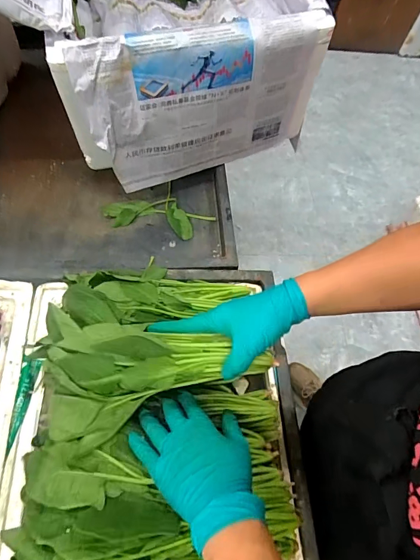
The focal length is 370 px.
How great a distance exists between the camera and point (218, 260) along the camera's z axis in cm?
64.0

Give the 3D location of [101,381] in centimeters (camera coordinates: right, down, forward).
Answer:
(-12.0, 11.0, 41.3)

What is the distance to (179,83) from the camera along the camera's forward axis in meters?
0.546

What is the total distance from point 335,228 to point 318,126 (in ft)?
1.803

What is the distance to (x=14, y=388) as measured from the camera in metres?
0.520

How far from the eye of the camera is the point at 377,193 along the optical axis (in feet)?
5.167

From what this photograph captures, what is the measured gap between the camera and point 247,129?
67.0 cm

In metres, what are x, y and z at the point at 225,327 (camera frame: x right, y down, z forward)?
(0.017, 0.053, 0.427)

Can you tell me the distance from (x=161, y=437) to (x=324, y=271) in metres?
0.258

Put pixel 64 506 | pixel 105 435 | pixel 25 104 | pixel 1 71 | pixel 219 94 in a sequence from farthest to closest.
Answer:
pixel 25 104 > pixel 1 71 > pixel 219 94 > pixel 105 435 > pixel 64 506

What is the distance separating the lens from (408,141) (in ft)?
5.639

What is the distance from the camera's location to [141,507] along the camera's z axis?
38.6cm

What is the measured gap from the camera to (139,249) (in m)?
0.686

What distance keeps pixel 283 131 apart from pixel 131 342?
525mm

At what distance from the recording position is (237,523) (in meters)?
0.330

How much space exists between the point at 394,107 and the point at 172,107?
1707mm

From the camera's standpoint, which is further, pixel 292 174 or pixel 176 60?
pixel 292 174

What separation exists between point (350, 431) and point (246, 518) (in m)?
0.155

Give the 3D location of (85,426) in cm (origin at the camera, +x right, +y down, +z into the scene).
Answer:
(-14.2, 16.6, 43.4)

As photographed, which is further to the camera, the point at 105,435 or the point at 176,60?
the point at 176,60

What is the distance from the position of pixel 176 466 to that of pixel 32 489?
0.143 m

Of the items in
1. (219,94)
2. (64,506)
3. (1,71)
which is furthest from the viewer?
(1,71)

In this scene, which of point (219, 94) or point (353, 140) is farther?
point (353, 140)
